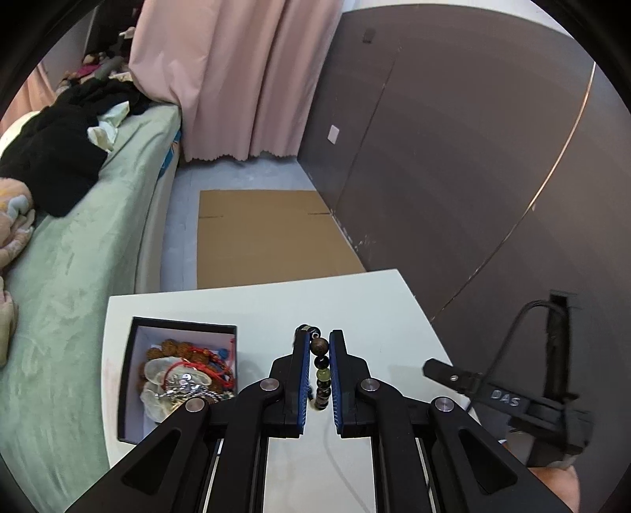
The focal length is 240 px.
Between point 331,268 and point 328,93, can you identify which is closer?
point 331,268

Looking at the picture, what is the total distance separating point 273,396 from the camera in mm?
71

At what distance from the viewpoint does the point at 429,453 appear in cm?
5.3

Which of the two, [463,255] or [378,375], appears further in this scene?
[463,255]

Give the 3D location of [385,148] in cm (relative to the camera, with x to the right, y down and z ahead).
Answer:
(26.6, -49.5, 83.7)

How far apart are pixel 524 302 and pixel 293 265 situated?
31.92 inches

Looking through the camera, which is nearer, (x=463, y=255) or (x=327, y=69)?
(x=463, y=255)

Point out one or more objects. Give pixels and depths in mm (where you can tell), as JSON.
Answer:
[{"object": "box", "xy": [130, 379], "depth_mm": 152}, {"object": "green cover", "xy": [79, 268]}, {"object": "pink curtain", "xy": [245, 79], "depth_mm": 948}, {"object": "white table", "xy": [375, 308], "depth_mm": 335}]

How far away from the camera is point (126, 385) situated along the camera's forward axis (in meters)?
0.143

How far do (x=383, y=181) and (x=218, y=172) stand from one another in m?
0.977

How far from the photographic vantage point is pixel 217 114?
1.033 meters

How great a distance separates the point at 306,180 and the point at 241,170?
418 millimetres

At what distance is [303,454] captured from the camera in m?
0.191

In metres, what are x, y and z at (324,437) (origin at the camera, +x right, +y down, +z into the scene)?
(0.008, 0.166, 0.208)

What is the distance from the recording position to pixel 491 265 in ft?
1.711

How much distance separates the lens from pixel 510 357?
463mm

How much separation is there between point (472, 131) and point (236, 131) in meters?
1.232

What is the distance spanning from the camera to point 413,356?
29.6 cm
